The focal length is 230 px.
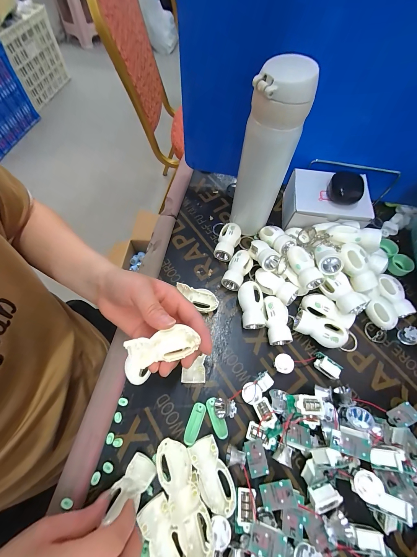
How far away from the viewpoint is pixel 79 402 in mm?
335

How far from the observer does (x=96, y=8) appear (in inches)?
22.69

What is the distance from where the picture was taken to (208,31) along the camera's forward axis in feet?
0.72

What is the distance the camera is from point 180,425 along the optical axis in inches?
10.44

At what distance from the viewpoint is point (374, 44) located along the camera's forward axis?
0.584ft

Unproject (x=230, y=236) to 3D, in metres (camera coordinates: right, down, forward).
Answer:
(0.036, -0.067, 0.360)

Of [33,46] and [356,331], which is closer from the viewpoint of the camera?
[356,331]

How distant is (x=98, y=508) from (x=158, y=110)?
1.17m

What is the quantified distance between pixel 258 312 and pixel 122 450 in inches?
8.84

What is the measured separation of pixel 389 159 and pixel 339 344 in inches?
12.55

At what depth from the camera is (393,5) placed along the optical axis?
0.13 metres

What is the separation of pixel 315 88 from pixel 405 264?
1.013ft

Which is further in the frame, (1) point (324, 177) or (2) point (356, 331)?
(1) point (324, 177)

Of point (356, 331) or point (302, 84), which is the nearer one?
point (302, 84)

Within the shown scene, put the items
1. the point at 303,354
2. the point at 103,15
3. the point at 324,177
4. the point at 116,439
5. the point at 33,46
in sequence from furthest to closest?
1. the point at 33,46
2. the point at 103,15
3. the point at 324,177
4. the point at 303,354
5. the point at 116,439

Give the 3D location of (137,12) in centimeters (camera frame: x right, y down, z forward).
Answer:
(-23.7, -88.8, 75.3)

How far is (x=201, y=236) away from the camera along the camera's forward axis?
39.3 cm

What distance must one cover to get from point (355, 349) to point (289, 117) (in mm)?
298

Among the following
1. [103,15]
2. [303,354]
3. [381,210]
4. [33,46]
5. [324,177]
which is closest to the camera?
[303,354]

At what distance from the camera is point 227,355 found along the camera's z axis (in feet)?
0.99

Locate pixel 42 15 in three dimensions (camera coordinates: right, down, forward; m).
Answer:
(-1.131, -1.789, 1.534)

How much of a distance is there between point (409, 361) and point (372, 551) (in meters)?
0.21

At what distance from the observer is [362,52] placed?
0.19 metres
